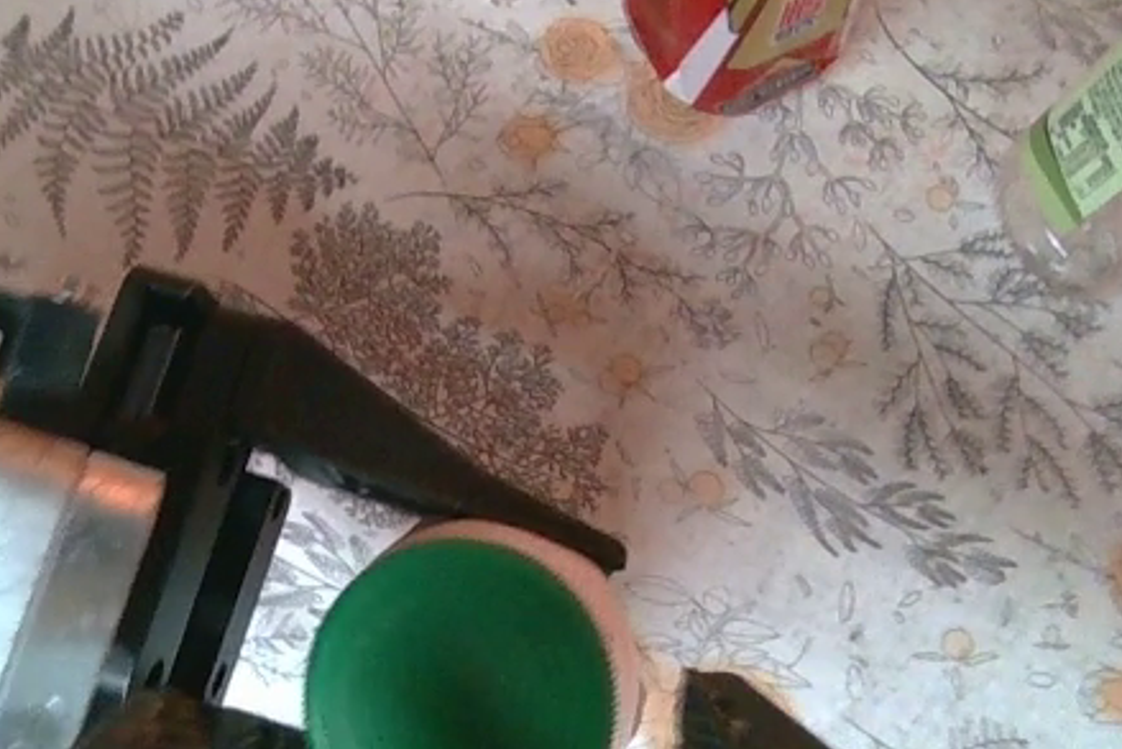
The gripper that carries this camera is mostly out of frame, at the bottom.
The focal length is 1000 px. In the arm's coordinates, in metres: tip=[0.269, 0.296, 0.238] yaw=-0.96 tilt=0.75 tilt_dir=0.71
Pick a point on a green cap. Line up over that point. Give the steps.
Green cap: at (458, 699)
Where the gripper would land: (459, 717)
Offset right in the picture ≈ 0.000 m
Offset up in the picture ≈ 0.002 m
Picture right, in the arm's axes = (cos(yaw), sin(yaw)) = (cos(-0.96), sin(-0.96)) = (0.574, -0.819)
Picture up, in the arm's axes = (-sin(yaw), cos(yaw)) = (0.819, 0.574)
Move = offset right · picture right + offset up · picture up = 0.000 · (0.574, -0.819) + 0.002 · (0.819, 0.574) = (0.002, 0.001) m
Target = tip + move = (0.269, 0.296) + (0.002, 0.001) = (0.271, 0.297) m
Distance to move = √(0.002² + 0.001²) = 0.002 m
Lined up before moving (within 0.02 m)? 0.002 < 0.02, so yes
